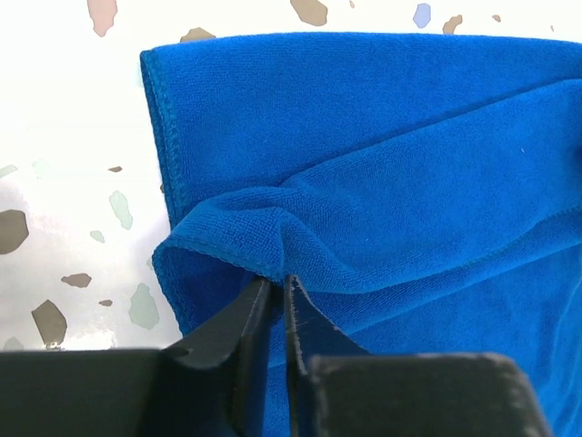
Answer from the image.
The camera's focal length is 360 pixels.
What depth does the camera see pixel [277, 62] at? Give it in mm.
Maybe 165 mm.

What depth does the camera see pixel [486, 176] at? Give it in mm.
I'd say 212 mm.

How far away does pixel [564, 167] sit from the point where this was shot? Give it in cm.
Estimated at 23.4 cm.

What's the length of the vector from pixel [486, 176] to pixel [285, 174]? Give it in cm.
approx 12.5 cm

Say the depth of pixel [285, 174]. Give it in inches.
Looks like 7.0 in.

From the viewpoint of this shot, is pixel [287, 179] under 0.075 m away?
no

